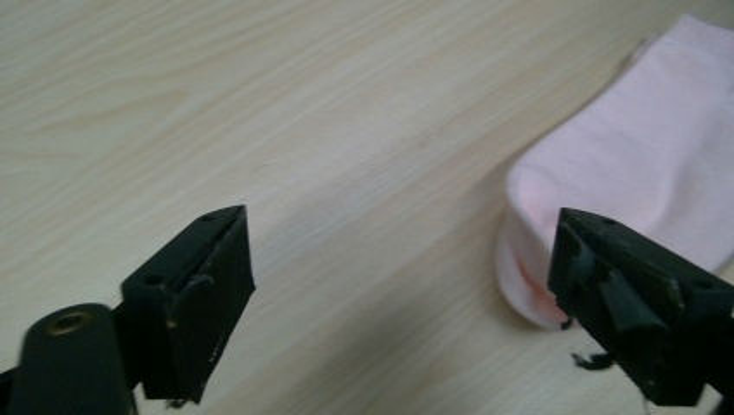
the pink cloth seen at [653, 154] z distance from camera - 165 mm
